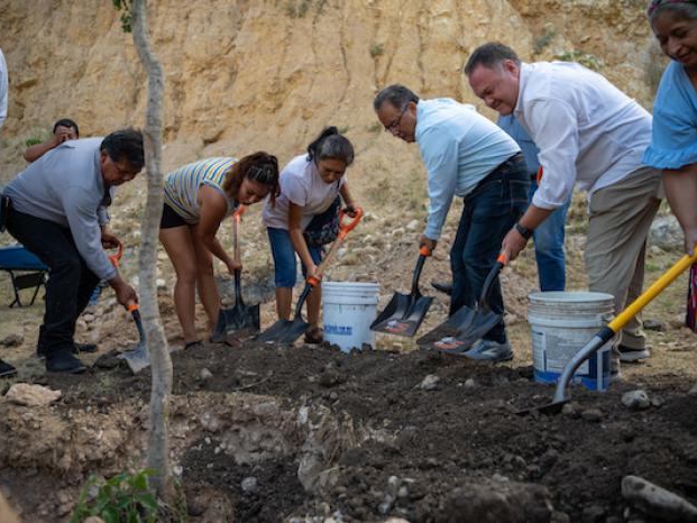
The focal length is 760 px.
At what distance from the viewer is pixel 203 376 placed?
393 centimetres

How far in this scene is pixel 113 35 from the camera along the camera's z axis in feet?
40.2

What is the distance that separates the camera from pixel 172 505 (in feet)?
8.94

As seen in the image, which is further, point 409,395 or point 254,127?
point 254,127

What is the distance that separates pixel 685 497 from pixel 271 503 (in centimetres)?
159

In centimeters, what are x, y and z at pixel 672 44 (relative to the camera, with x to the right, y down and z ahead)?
(124, -83, 290)

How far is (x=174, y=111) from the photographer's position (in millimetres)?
11256

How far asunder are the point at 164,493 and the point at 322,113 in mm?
8360

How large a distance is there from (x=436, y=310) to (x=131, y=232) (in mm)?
4877

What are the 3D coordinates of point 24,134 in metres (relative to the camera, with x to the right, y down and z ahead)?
(-5.21, -2.05, 12.11)

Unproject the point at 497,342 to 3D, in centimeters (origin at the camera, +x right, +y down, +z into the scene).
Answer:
(87, 47, 441)

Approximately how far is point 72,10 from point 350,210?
9206 mm

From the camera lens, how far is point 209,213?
15.3ft

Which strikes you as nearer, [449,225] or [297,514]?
[297,514]

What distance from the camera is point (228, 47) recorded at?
443 inches

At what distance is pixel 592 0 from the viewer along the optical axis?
10653 mm

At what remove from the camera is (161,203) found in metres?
2.65

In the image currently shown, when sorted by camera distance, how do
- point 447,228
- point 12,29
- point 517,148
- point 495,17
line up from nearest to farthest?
point 517,148, point 447,228, point 495,17, point 12,29

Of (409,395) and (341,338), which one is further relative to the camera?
(341,338)

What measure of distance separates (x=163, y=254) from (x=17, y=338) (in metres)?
3.25

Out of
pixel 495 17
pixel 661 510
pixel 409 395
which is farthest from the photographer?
pixel 495 17

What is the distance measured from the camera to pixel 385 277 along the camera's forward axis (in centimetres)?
735

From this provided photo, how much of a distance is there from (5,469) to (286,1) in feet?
30.0
